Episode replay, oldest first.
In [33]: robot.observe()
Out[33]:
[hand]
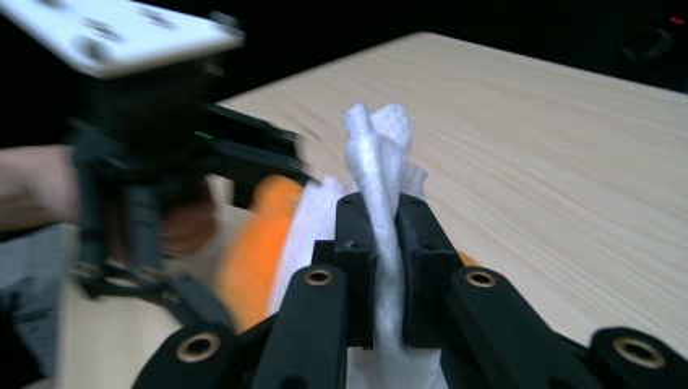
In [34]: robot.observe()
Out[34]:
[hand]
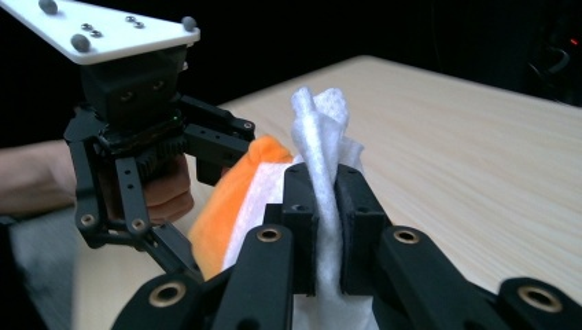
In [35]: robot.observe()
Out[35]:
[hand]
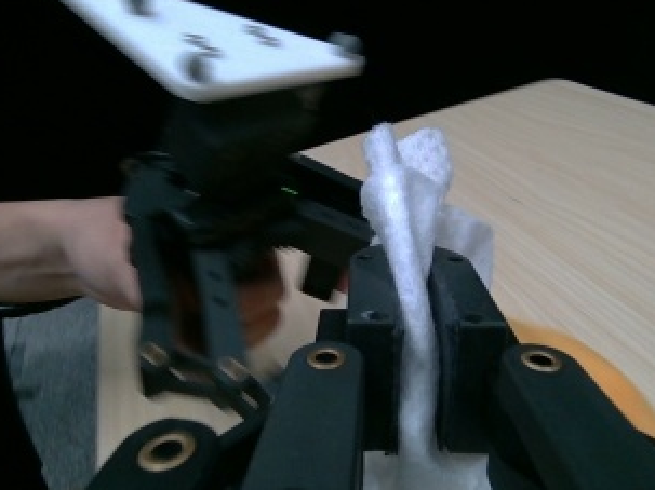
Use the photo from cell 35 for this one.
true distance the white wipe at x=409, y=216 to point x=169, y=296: 0.086 metres
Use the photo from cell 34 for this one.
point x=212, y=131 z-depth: 0.197 metres
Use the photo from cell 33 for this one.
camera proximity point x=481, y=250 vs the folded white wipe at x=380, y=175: the folded white wipe at x=380, y=175
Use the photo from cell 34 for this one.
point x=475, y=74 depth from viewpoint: 1.429 metres
